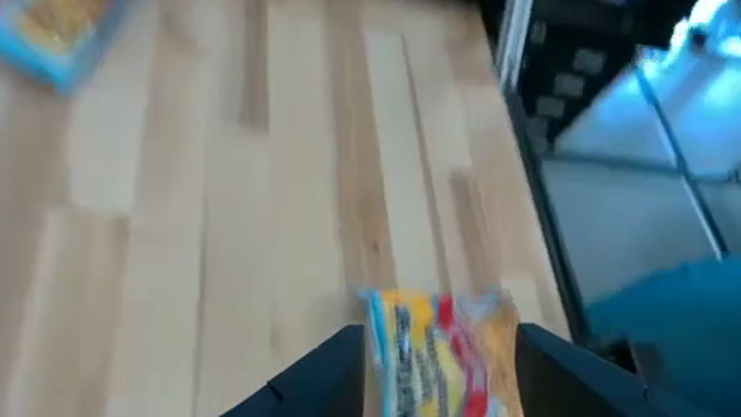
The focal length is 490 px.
How far do I need to slide sideways to line up with the light blue packet at (x=452, y=386)?
Right by 2.5cm

From the hand camera, give the light blue packet at (x=452, y=386)'s vertical offset from the gripper centerline.
Down by 11.8cm

Forward distance along the gripper's pointing direction, fingertips to the light blue packet at (x=452, y=386)?
Approx. 15.8cm

